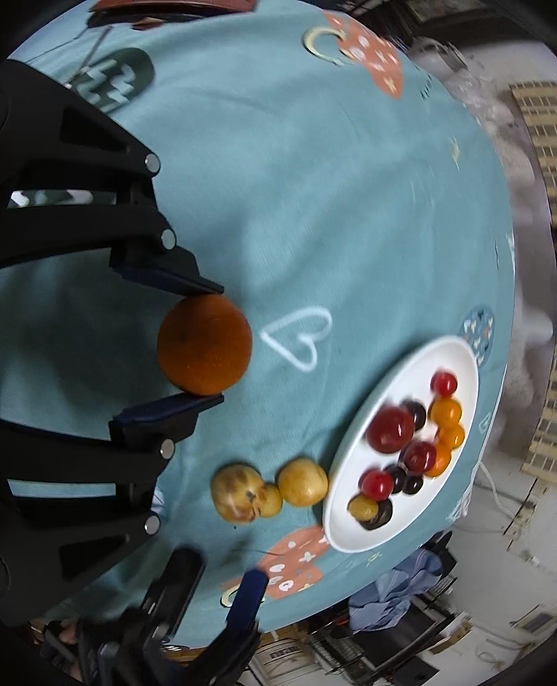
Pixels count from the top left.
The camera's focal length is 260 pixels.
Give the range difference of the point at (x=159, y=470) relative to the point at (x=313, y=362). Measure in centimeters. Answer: -11.0 cm
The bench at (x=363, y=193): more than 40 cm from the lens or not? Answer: no
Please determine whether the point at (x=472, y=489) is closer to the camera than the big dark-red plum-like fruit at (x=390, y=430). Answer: no
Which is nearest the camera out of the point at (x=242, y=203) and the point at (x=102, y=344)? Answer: the point at (x=102, y=344)
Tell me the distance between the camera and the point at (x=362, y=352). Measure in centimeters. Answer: 20.0 cm
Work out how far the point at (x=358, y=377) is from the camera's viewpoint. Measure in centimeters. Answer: 20.1 cm
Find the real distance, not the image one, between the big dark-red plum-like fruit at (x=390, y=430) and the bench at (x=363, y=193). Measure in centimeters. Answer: 18.3 cm
